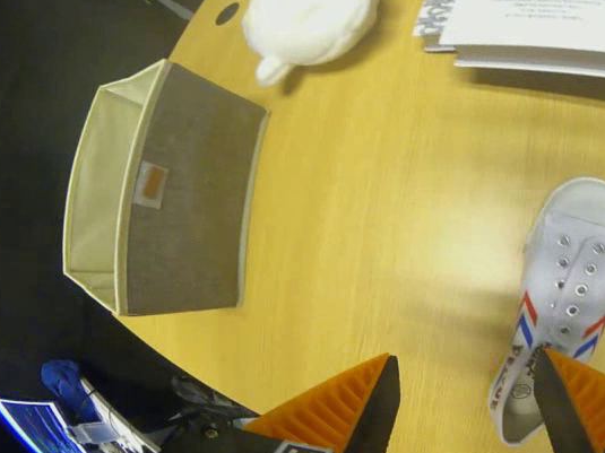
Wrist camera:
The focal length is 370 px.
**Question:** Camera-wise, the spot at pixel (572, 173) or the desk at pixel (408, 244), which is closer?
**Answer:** the spot at pixel (572, 173)

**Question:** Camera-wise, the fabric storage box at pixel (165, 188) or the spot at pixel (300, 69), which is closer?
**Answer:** the fabric storage box at pixel (165, 188)

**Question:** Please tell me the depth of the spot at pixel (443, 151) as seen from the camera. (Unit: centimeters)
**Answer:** about 31 cm

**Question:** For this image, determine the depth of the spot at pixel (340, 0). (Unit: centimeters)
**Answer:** about 30 cm

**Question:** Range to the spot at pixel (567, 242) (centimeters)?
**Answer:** about 21 cm

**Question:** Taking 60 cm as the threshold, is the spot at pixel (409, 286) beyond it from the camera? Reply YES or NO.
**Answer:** NO

